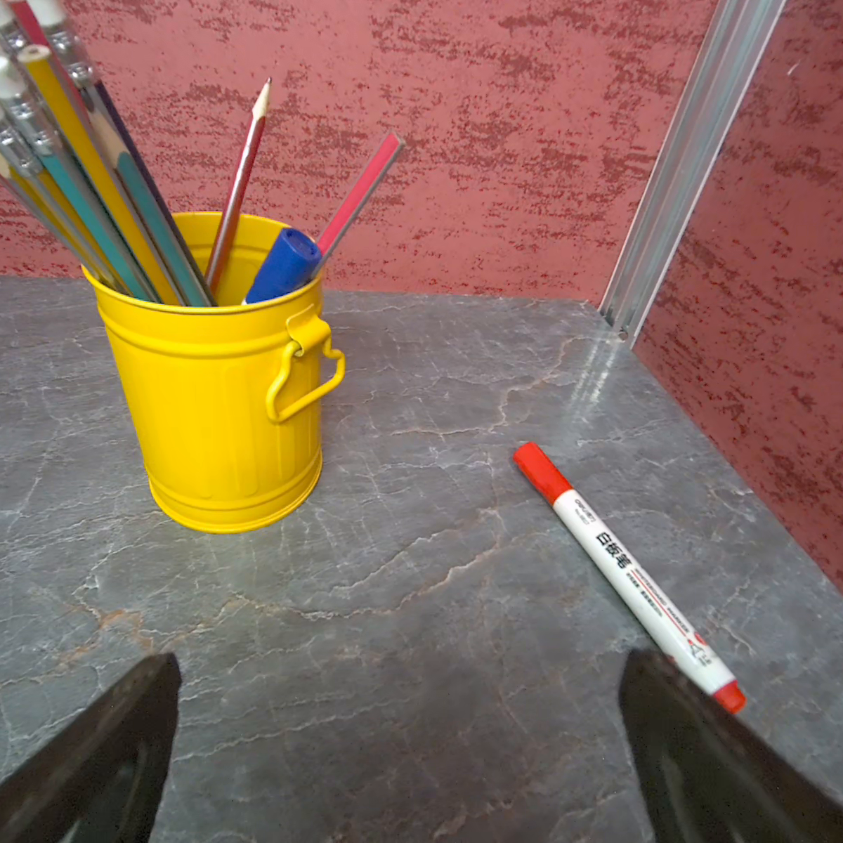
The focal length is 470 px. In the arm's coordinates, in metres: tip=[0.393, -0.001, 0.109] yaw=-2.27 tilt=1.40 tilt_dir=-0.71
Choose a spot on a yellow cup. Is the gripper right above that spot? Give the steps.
Yellow cup: at (217, 370)
Spot straight below the gripper: (374, 840)
Offset right in the image ≈ -0.068 m
Offset up in the image ≈ 0.105 m
Image right, in the arm's axes = (cos(yaw), sin(yaw)) = (cos(-2.27), sin(-2.27)) = (-0.644, -0.765)
Image up, in the arm's axes = (-sin(yaw), cos(yaw)) = (0.765, -0.644)
Move = offset right × image right + offset up × image up = -0.068 × (-0.644, -0.765) + 0.105 × (0.765, -0.644) = (0.124, -0.016) m
Target = tip + move = (0.393, -0.001) + (0.124, -0.016) = (0.517, -0.017) m
Distance to move = √(0.124² + (-0.016)²) = 0.125 m
Lined up (within 0.02 m)? 0.125 ≥ 0.02, so no
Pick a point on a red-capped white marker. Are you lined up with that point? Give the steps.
Red-capped white marker: at (657, 612)
Spot straight below the gripper: (374, 840)
Offset right in the image ≈ 0.122 m
Offset up in the image ≈ 0.074 m
Image right, in the arm's axes = (cos(yaw), sin(yaw)) = (cos(-2.27), sin(-2.27)) = (-0.644, -0.765)
Image up, in the arm's axes = (-sin(yaw), cos(yaw)) = (0.765, -0.644)
Move = offset right × image right + offset up × image up = 0.122 × (-0.644, -0.765) + 0.074 × (0.765, -0.644) = (-0.022, -0.141) m
Target = tip + move = (0.393, -0.001) + (-0.022, -0.141) = (0.371, -0.142) m
Distance to move = √((-0.022)² + (-0.141)²) = 0.143 m
Lined up (within 0.02 m)? 0.143 ≥ 0.02, so no
